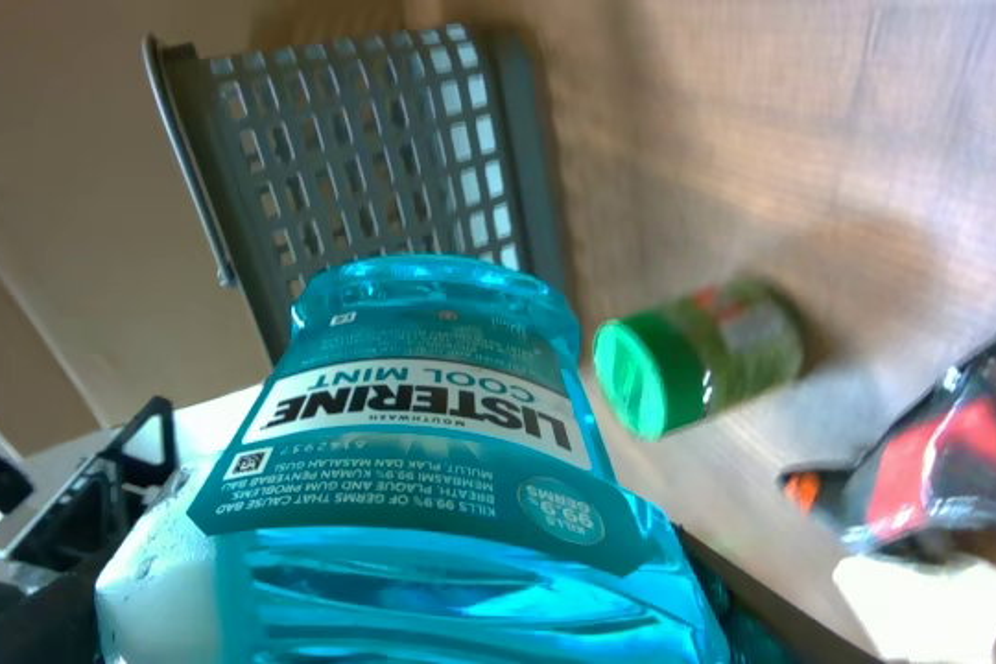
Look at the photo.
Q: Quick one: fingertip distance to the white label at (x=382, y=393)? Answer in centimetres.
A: 2.8
